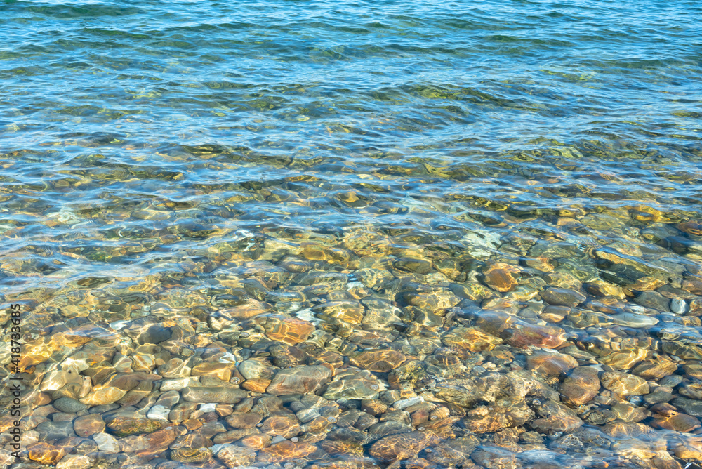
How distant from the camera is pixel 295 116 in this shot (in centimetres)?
989

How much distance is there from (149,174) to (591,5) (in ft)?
61.1

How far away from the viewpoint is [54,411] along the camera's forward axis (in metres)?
4.11

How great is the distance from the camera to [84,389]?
4320 mm

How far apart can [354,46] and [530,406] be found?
466 inches

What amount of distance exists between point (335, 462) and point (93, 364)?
2.29 meters

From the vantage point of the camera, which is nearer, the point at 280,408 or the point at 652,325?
the point at 280,408

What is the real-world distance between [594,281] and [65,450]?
16.9ft

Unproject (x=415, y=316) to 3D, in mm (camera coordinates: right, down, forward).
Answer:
(635, 808, 5301)

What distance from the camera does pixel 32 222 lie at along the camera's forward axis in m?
6.39

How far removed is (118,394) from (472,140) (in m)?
6.89

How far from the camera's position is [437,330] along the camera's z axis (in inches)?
201

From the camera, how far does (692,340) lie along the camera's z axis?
4930 mm

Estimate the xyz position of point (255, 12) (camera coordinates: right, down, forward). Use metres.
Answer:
(-3.01, -7.04, 17.00)

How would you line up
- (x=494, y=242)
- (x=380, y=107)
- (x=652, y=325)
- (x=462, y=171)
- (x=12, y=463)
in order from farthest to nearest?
(x=380, y=107), (x=462, y=171), (x=494, y=242), (x=652, y=325), (x=12, y=463)

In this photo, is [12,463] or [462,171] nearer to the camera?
[12,463]

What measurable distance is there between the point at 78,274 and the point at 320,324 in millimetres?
2610

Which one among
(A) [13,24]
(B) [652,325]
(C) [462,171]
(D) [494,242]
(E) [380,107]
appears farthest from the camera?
(A) [13,24]

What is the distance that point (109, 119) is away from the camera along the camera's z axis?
9.34 metres

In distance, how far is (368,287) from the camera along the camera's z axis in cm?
569

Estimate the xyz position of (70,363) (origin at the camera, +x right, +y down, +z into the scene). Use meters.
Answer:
(-2.37, 1.09, 4.54)

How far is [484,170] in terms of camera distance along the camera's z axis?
8156mm

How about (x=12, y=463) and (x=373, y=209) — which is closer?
(x=12, y=463)
